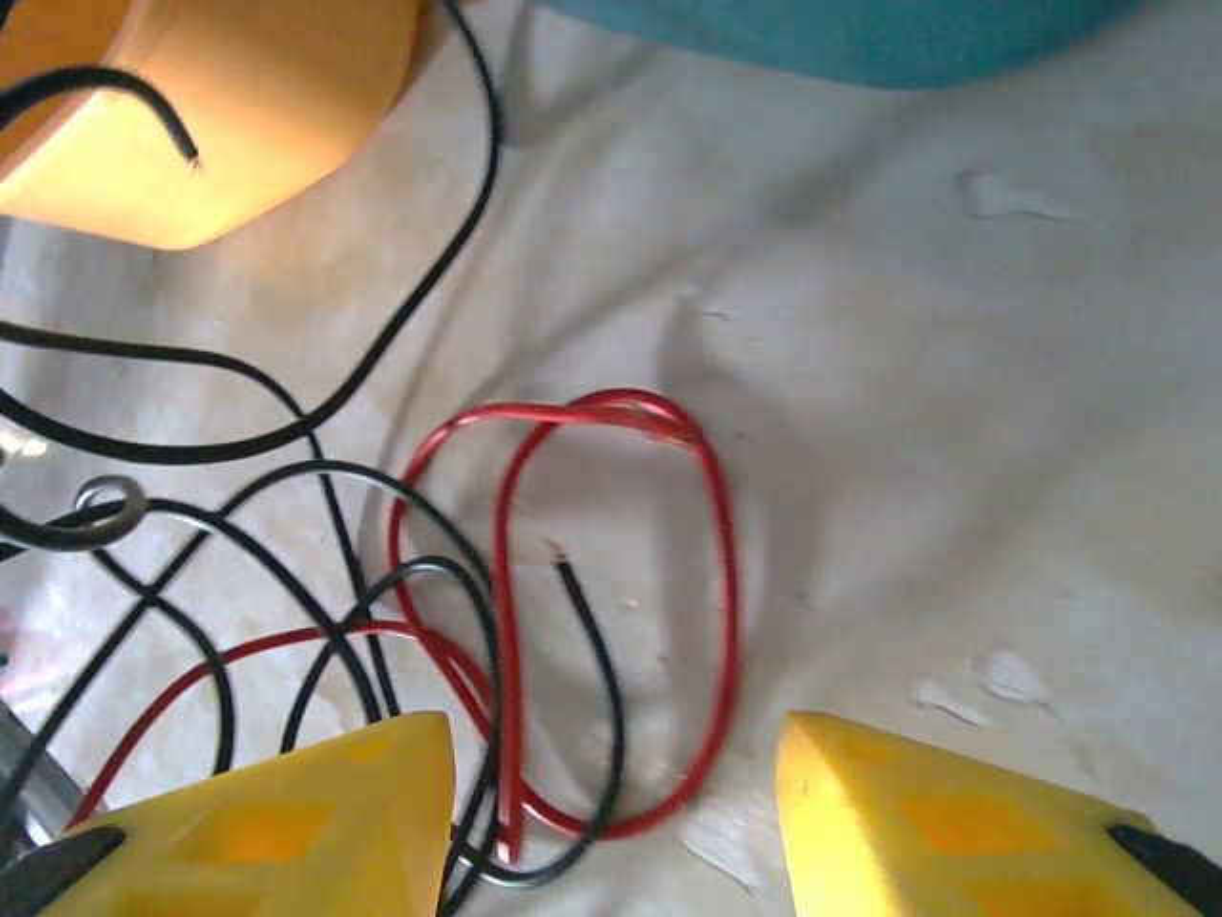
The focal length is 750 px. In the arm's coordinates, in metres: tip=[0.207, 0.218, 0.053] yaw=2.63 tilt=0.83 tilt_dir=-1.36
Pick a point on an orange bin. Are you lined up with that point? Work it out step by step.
Orange bin: pixel (277, 85)
Where the gripper would land if lowered vertically: (763, 700)
Offset right in the image ≈ -0.105 m
Offset up in the image ≈ 0.138 m
Image right, in the arm's axes = (cos(yaw), sin(yaw)) = (cos(2.63), sin(2.63)) = (-0.872, 0.490)
Image up, in the arm's axes = (-sin(yaw), cos(yaw)) = (-0.490, -0.872)
Move = offset right × image right + offset up × image up = -0.105 × (-0.872, 0.490) + 0.138 × (-0.490, -0.872) = (0.024, -0.172) m
Target = tip + move = (0.207, 0.218) + (0.024, -0.172) = (0.231, 0.046) m
Distance to move = √(0.024² + (-0.172)²) = 0.174 m
Lined up (within 0.02 m)? 0.174 ≥ 0.02, so no
